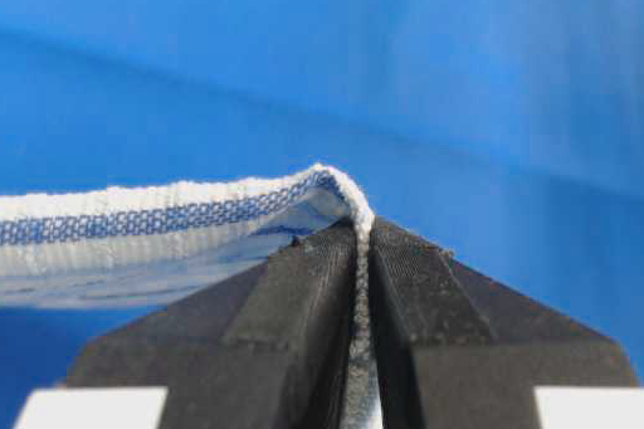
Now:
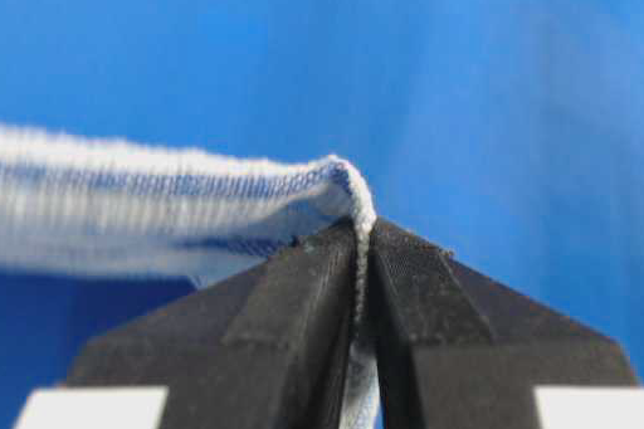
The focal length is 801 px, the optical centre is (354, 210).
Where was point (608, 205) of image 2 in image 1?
[593, 47]
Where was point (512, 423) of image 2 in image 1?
on the gripper
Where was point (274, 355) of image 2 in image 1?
on the gripper
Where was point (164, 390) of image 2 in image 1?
on the gripper
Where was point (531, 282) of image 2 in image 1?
[527, 111]
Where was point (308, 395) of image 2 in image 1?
on the gripper
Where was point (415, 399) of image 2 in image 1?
on the gripper
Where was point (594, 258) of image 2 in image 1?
[582, 90]
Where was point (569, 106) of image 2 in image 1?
out of view
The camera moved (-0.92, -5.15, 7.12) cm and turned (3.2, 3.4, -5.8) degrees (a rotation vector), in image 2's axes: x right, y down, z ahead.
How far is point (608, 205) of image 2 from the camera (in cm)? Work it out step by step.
Same point in image 1: (593, 47)
Lens distortion: small
Without the rotation = (593, 47) rotated by (-3.2, -3.4, 5.8) degrees = (553, 117)
Shift in y = 117 - 205 = -88 px
Pixels from centre = 117 - 210 = -93 px
Depth = (focal length * move down - pixels from centre * move ahead) / shift = (801 * (-5.15) - (-93) * 7.12) / (-88) = (-4125.15 - (-662.16)) / (-88) = -3462.99 / (-88) = 39.4 cm
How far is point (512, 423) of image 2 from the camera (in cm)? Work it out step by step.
Same point in image 1: it moves with the camera, so can't triangulate
Depth: about 8.1 cm
